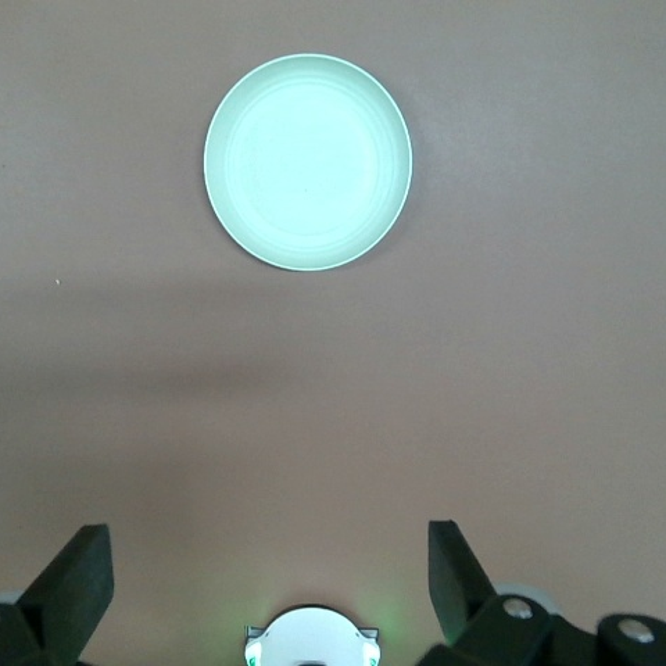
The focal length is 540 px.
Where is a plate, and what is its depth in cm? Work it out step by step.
Pixel: (307, 149)
Opposite edges: (308, 54), (308, 269)
Size in the image = 269 − 54 = 215 px
Real size ≈ 22.7 cm
Depth = focal length × real size ÷ size in the image = 540 × 22.7 ÷ 215 = 57.0 cm
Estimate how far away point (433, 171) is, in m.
0.598
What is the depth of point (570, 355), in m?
0.642
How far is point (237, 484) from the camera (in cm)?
68.8
